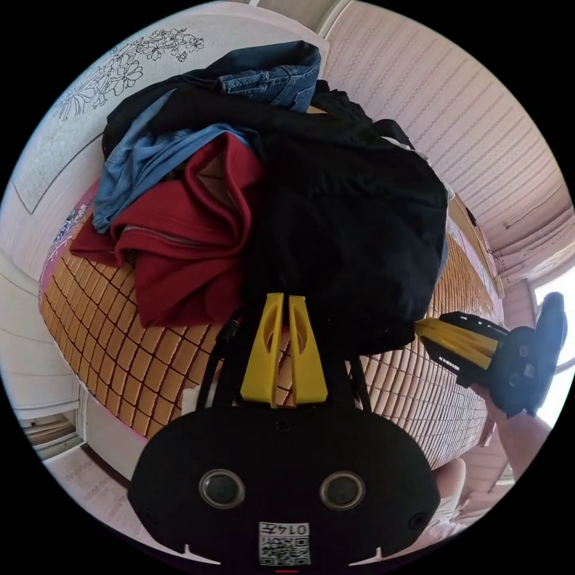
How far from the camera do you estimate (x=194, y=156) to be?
5.24 inches

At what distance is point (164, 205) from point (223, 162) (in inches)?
3.27

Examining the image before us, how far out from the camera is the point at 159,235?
145mm

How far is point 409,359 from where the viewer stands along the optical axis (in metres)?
0.244

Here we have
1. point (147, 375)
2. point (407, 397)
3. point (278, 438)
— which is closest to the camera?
point (278, 438)

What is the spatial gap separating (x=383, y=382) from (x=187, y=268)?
0.317m

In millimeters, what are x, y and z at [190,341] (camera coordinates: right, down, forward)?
(-121, 59, 182)

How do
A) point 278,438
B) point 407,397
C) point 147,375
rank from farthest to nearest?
point 407,397, point 147,375, point 278,438

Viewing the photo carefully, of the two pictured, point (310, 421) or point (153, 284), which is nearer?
point (310, 421)

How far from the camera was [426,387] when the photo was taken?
0.239 m

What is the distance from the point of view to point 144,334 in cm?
16.4

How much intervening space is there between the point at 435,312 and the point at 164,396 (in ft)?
1.794

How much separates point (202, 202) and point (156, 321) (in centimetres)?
14.8

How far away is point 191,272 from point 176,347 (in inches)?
3.76

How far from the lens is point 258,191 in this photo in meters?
0.188

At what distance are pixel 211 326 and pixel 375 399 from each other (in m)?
0.261

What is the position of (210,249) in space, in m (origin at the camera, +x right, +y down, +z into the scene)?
(-0.089, -0.050, 0.176)

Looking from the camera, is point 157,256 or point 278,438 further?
point 157,256

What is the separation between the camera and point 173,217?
149mm

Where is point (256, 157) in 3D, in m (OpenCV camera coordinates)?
(-0.041, -0.171, 0.167)

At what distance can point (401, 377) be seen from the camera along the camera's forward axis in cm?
23.1

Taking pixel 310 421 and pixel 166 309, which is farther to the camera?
pixel 166 309

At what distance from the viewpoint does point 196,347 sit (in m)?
0.181
